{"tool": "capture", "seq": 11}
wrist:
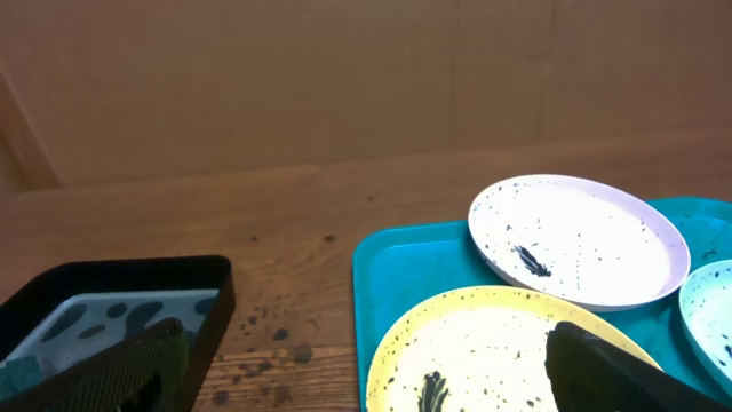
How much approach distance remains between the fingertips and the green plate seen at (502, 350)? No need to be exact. 128 mm.
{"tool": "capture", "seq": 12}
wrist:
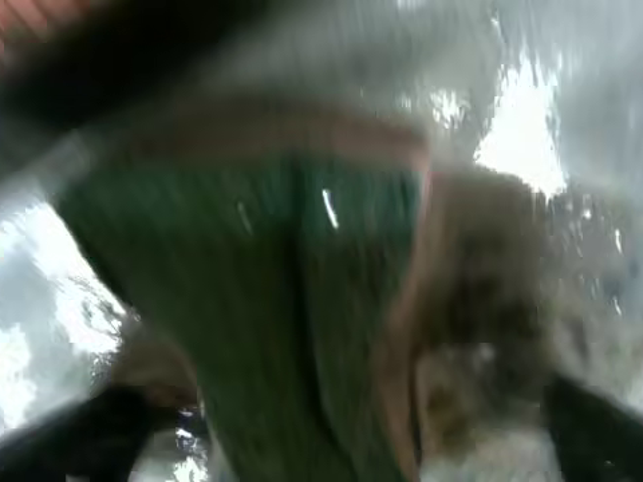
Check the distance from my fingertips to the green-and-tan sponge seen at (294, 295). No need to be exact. 28 mm.
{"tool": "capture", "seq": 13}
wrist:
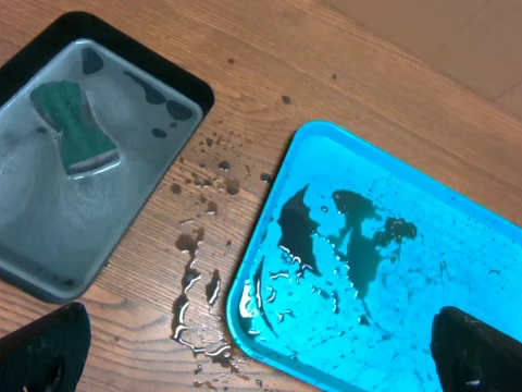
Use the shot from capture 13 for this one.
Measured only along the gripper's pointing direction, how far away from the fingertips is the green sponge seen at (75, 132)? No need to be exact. 262 mm.
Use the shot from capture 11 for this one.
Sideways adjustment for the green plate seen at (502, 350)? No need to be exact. 101 mm right.
